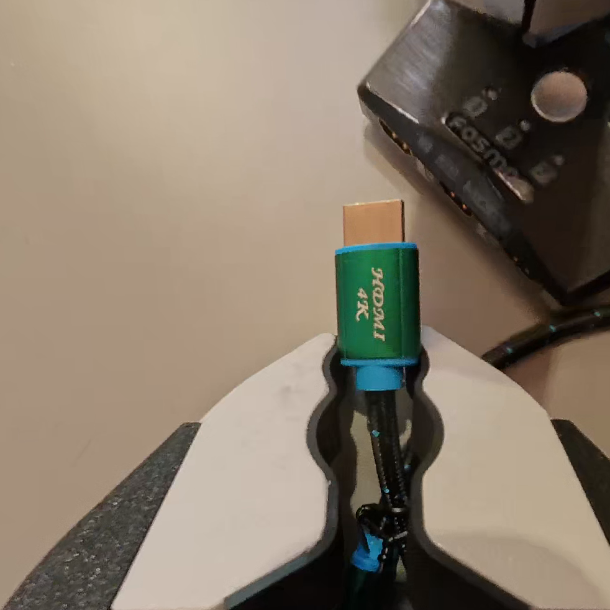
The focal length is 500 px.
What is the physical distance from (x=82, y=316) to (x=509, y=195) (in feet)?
0.424

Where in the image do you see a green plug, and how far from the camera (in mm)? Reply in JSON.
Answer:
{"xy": [376, 295], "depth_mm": 112}

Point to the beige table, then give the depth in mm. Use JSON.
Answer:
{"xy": [38, 37], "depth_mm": 200}

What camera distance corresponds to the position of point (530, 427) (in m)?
0.085

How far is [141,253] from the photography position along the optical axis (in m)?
0.168

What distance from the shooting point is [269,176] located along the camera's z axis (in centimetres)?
16.8

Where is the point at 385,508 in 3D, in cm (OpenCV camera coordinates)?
(2.0, 5.0, 11.5)

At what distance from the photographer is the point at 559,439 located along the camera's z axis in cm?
8.1

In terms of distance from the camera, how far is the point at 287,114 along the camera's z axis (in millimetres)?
174

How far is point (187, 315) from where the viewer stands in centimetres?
15.8

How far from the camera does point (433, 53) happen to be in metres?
0.148

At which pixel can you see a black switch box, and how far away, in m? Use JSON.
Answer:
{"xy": [522, 159], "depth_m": 0.133}

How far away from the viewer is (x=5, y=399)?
160 mm

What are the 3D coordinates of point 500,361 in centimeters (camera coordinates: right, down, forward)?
(5.5, 1.6, 13.2)
